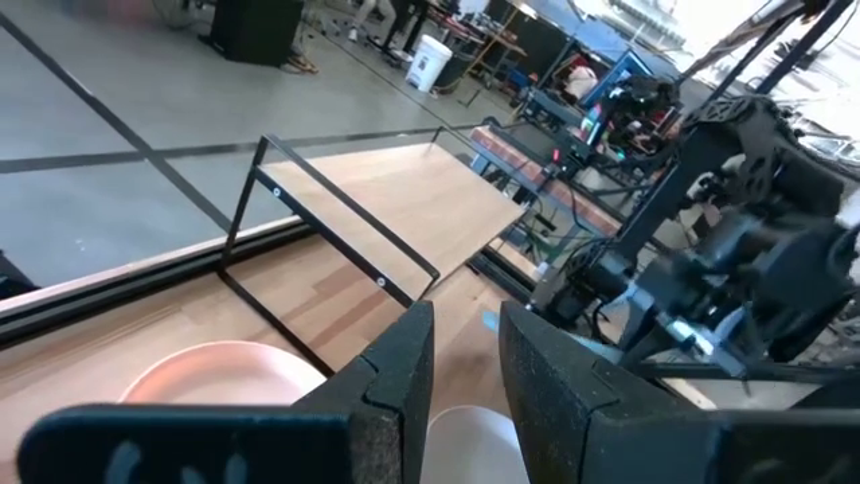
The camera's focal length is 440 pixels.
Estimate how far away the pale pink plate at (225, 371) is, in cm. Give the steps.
Actual span: about 14.4 cm
Edge pixels: (144, 373), (319, 373)
Span in pixels = 319 - 144 = 175 px
Distance from the camera = focal length * actual span / span in pixels = 440 * 14.4 / 175 = 36.2 cm
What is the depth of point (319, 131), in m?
3.243
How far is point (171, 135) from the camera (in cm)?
224.1
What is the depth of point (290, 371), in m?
0.416
